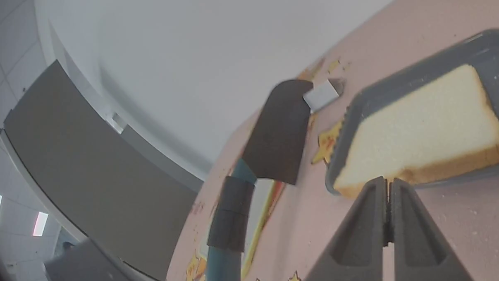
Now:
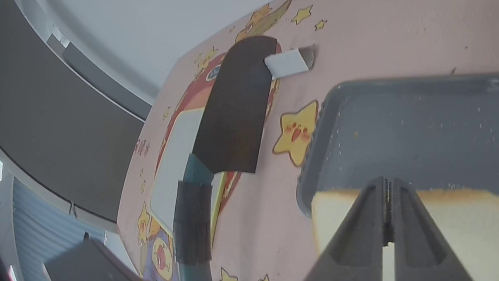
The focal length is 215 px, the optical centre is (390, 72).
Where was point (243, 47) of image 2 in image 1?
[283, 87]
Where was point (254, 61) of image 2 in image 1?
[296, 101]
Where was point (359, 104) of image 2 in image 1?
[377, 102]
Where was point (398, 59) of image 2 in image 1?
[405, 63]
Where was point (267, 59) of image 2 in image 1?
[304, 95]
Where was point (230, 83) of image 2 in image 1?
[274, 111]
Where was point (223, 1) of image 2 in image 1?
[268, 72]
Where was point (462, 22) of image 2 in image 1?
[450, 21]
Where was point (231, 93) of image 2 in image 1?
[276, 118]
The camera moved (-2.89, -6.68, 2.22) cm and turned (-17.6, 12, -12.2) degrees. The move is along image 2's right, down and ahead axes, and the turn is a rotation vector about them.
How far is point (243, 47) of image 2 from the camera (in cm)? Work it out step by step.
Match in image 1: (283, 87)
Lens distortion: too large to triangulate
Depth ≈ 20.1 cm
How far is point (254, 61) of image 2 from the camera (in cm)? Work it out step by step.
Match in image 1: (296, 101)
Lens distortion: too large to triangulate
Depth ≈ 21.2 cm
